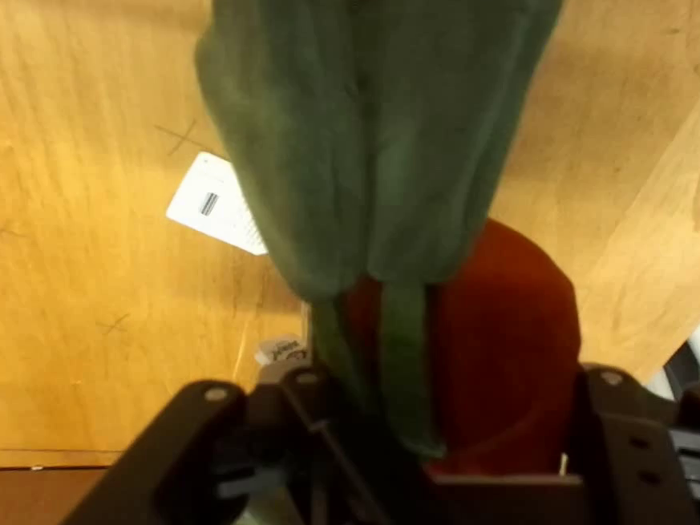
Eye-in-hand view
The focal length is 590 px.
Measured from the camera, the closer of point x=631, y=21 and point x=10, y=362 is point x=631, y=21.
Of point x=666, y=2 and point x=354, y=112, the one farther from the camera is point x=666, y=2.
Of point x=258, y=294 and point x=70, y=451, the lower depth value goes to point x=258, y=294.
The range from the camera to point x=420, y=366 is 13.4 cm.
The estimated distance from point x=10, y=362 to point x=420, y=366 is 23.5 cm.
